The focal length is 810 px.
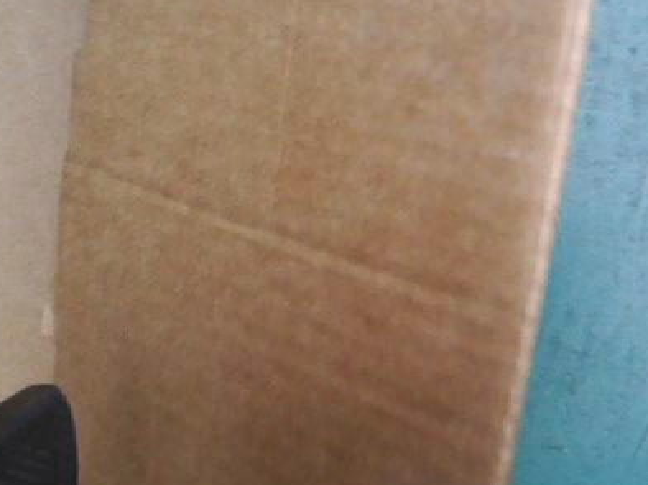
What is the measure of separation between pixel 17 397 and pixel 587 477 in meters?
0.15

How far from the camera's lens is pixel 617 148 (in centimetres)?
20.4

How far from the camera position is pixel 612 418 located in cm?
21.1

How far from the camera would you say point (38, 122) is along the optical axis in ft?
0.71

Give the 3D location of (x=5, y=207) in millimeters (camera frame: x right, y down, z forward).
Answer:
(-83, -9, 220)

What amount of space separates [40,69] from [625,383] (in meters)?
0.17

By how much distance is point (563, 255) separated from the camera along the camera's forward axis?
8.21 inches

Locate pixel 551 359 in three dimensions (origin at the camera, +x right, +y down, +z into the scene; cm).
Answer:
(6.0, 3.1, 21.2)

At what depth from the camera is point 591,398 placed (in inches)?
8.33

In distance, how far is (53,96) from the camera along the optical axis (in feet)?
0.71

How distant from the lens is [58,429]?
0.12 meters

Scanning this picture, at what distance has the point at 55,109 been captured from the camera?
0.22 m

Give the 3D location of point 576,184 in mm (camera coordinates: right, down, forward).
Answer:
(65, -15, 206)

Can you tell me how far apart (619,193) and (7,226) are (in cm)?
16.0

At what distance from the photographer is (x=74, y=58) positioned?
214mm

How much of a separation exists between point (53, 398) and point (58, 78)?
12.2cm
